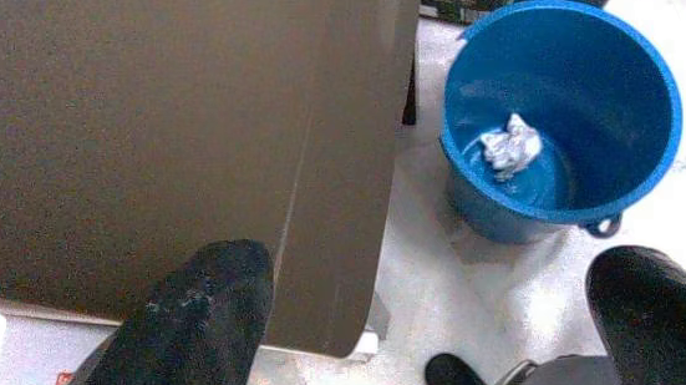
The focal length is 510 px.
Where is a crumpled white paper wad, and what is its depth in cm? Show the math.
Position in the image: (511, 146)
Endpoints: (488, 162), (535, 129)
Size in pixels = √((535 - 488)² + (162 - 129)²) = 57 px
True size ≈ 8.7 cm
Distance = focal length · true size / size in pixels = 510 · 8.7 / 57 = 77.8 cm
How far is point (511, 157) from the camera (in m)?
0.746
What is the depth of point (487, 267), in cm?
72.3
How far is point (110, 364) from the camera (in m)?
0.060
